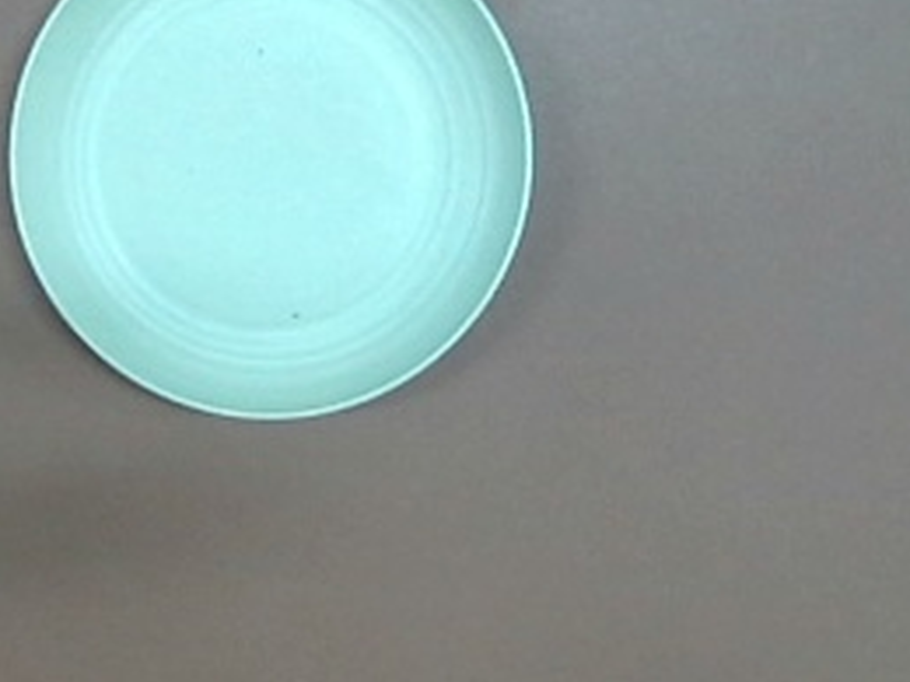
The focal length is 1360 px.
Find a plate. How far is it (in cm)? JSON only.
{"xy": [274, 131], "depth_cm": 59.8}
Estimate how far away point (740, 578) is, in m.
0.628
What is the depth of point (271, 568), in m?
0.629
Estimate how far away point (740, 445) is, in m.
0.619
